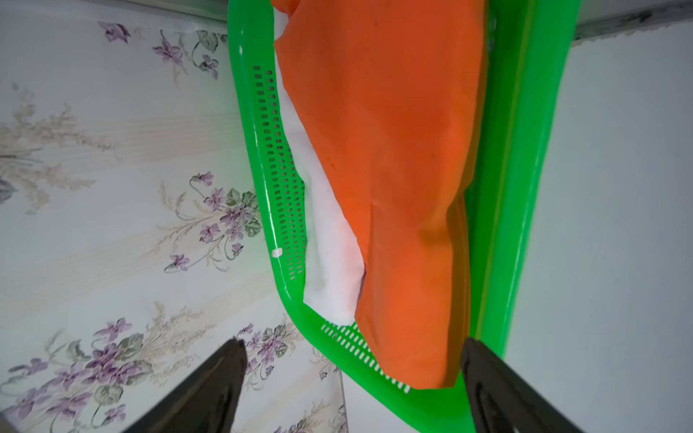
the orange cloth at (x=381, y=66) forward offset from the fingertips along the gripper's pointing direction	0.086 metres
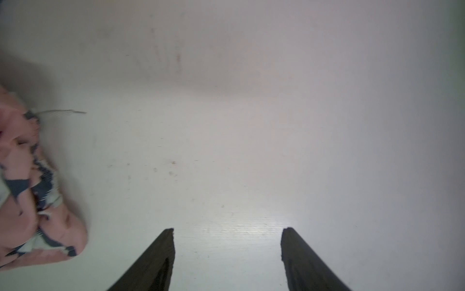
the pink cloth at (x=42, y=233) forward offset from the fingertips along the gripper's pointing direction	0.067 metres
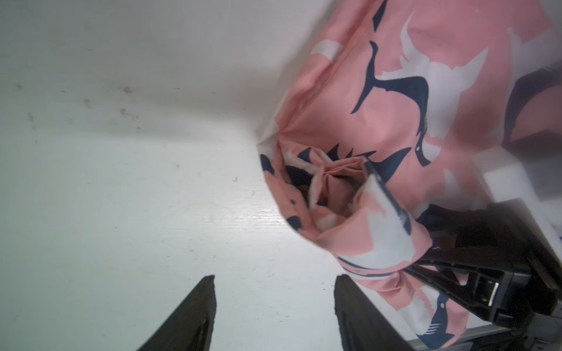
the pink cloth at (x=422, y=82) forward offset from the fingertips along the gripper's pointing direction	0.122 metres
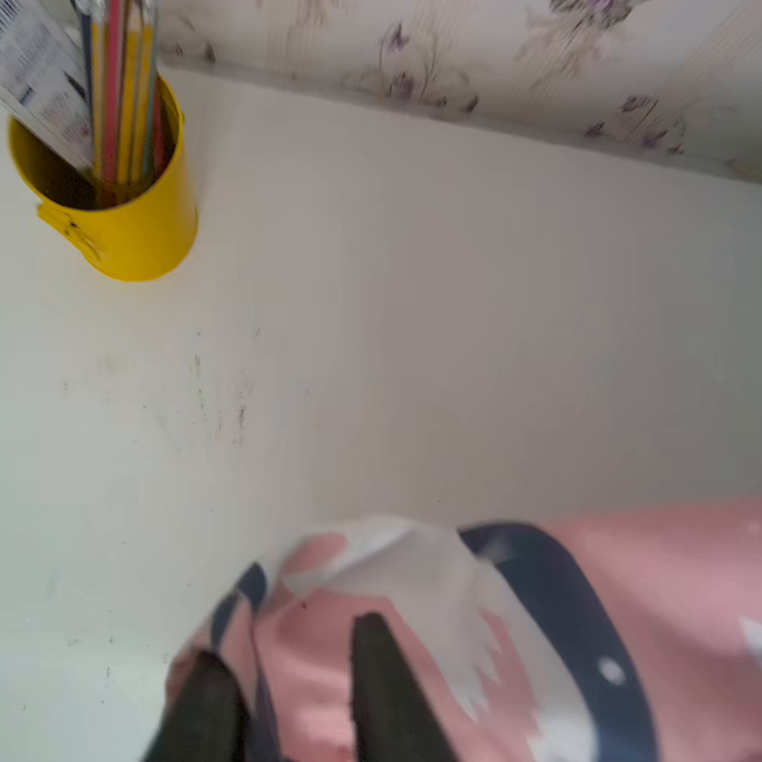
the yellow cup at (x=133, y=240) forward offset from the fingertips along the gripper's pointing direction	0.263 metres
